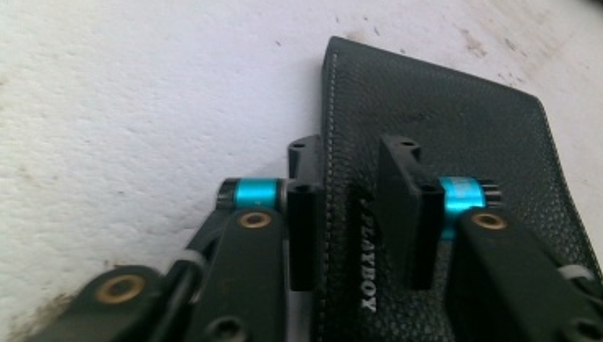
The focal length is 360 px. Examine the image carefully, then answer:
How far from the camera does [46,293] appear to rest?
0.291 ft

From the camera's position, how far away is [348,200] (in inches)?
4.06

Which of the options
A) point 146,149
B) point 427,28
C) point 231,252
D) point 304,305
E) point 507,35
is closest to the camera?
point 231,252

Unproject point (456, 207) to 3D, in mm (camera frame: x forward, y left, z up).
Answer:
(79, -35, -8)

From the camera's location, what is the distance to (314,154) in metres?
0.089

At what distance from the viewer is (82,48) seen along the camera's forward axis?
0.410ft

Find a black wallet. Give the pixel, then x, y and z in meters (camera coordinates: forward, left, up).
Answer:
(430,130), at (0.137, -0.051, 0.016)

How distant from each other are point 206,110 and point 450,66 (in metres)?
0.125

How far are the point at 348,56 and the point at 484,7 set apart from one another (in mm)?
135

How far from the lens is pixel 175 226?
0.104m

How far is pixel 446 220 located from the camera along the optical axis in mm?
79

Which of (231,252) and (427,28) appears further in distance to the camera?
(427,28)

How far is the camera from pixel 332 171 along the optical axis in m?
0.107

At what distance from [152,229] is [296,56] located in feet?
0.297

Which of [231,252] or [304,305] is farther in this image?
[304,305]

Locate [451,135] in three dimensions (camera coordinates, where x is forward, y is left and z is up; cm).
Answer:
(14.0, -6.1, 1.5)

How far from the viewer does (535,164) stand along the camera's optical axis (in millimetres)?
147

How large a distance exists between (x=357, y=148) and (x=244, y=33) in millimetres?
73
